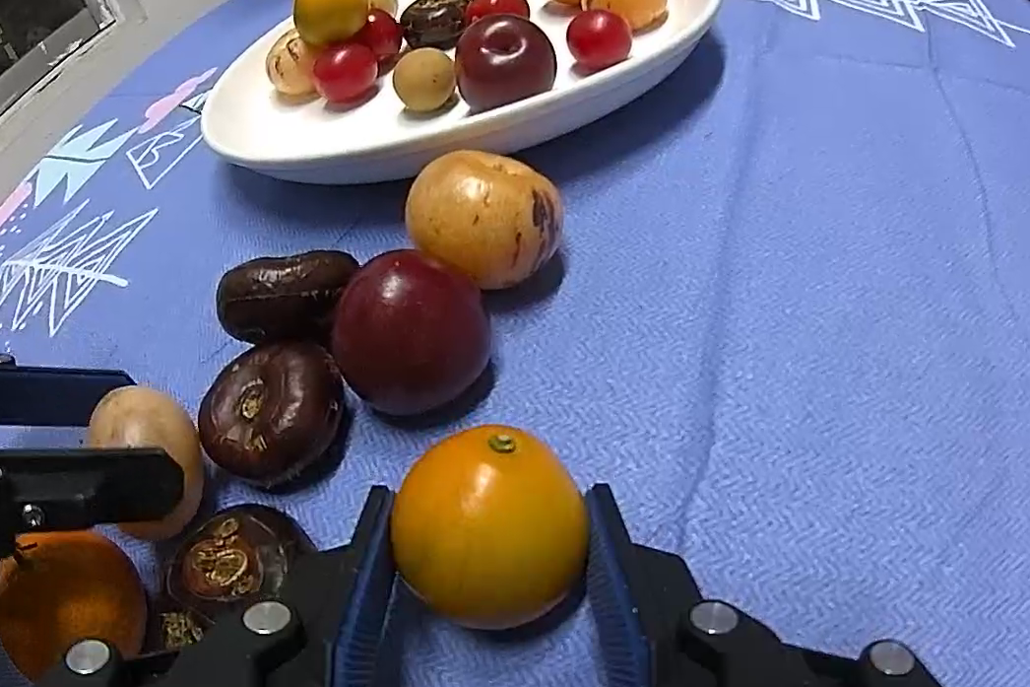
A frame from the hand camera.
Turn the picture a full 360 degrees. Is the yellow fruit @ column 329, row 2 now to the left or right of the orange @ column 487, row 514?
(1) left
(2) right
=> (1)
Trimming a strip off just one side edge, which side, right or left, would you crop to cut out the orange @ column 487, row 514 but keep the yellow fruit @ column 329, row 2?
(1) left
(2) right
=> (2)
